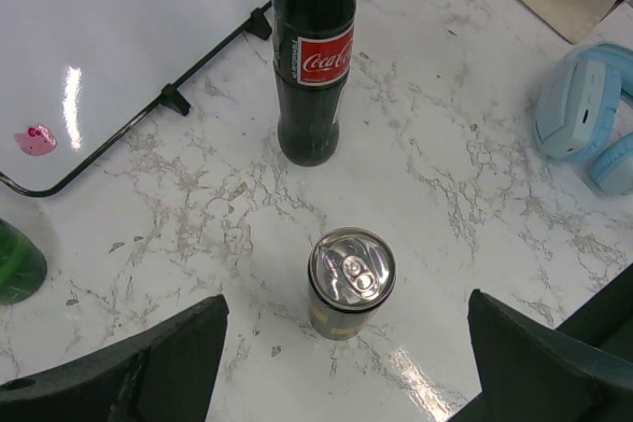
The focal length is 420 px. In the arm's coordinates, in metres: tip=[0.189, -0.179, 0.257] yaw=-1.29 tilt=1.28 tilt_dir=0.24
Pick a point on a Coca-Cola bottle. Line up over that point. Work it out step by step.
Coca-Cola bottle: at (314, 22)
Where the gripper would land: (320, 381)
Error right in the picture ≈ -0.016 m
Error up in the picture ≈ 0.219 m
Picture right, in the arm's axes = (cos(yaw), sin(yaw)) = (cos(-1.29), sin(-1.29)) = (0.277, -0.961)
Picture up, in the arm's axes = (-sin(yaw), cos(yaw)) = (0.961, 0.277)
Move = error right × picture right + error up × picture up = -0.016 × (0.277, -0.961) + 0.219 × (0.961, 0.277) = (0.206, 0.076) m
Target = tip + move = (0.189, -0.179) + (0.206, 0.076) = (0.395, -0.103) m
Distance to move = √(0.206² + 0.076²) = 0.220 m
Already lined up (within 0.02 m)? 0.220 ≥ 0.02, so no
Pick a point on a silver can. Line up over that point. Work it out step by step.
Silver can: at (352, 269)
Where the gripper would land: (320, 381)
Error right in the picture ≈ 0.013 m
Error up in the picture ≈ 0.052 m
Picture right, in the arm's axes = (cos(yaw), sin(yaw)) = (cos(-1.29), sin(-1.29)) = (0.277, -0.961)
Picture up, in the arm's axes = (-sin(yaw), cos(yaw)) = (0.961, 0.277)
Move = error right × picture right + error up × picture up = 0.013 × (0.277, -0.961) + 0.052 × (0.961, 0.277) = (0.054, 0.002) m
Target = tip + move = (0.189, -0.179) + (0.054, 0.002) = (0.243, -0.177) m
Distance to move = √(0.054² + 0.002²) = 0.054 m
Already lined up (within 0.02 m)? 0.054 ≥ 0.02, so no
